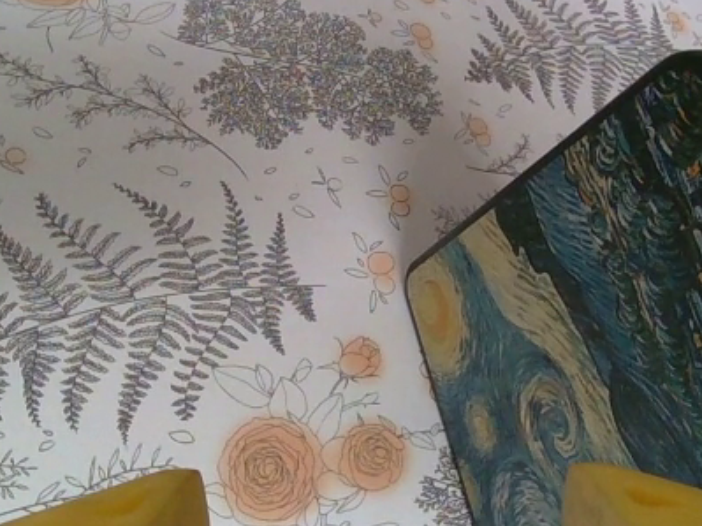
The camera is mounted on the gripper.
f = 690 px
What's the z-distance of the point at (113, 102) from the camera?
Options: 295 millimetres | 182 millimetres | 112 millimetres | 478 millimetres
295 millimetres
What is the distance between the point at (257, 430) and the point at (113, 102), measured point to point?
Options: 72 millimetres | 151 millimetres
151 millimetres
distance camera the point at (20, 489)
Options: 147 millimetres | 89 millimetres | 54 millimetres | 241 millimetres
241 millimetres
